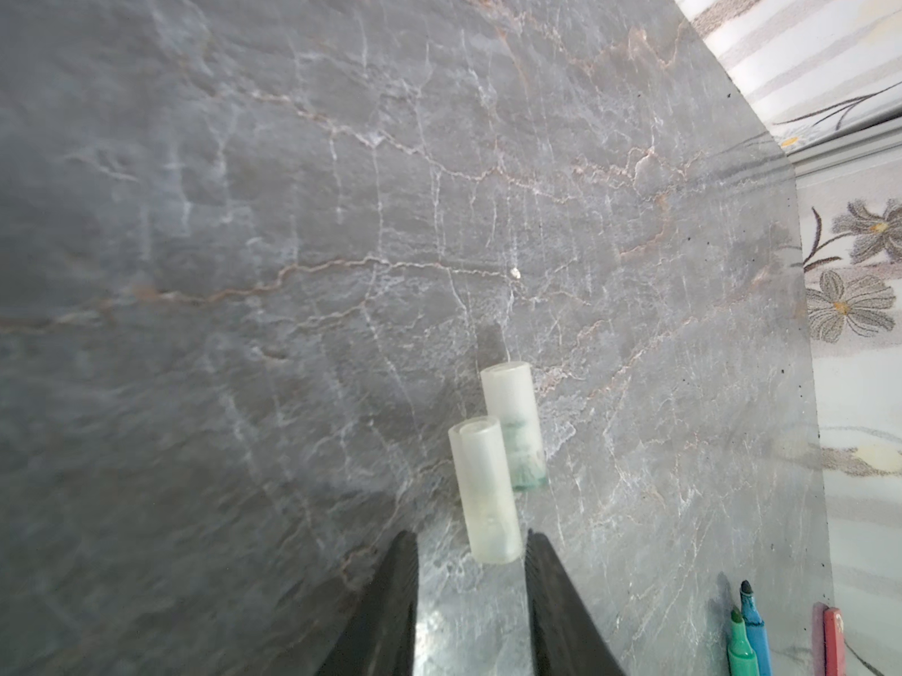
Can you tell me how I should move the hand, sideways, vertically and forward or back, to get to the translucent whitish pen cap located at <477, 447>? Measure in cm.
right by 0.2 centimeters / up by 1.5 centimeters / forward by 1.9 centimeters

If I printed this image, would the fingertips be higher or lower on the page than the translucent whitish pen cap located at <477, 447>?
lower

